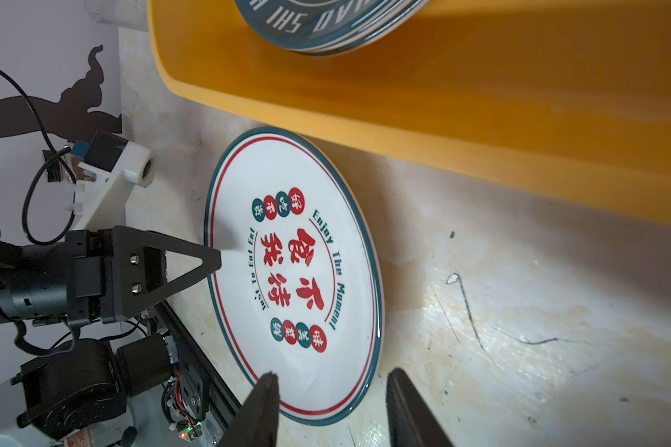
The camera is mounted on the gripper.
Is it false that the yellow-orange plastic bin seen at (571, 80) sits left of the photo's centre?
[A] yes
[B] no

[A]

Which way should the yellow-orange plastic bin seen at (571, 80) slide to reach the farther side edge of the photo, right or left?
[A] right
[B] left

[B]

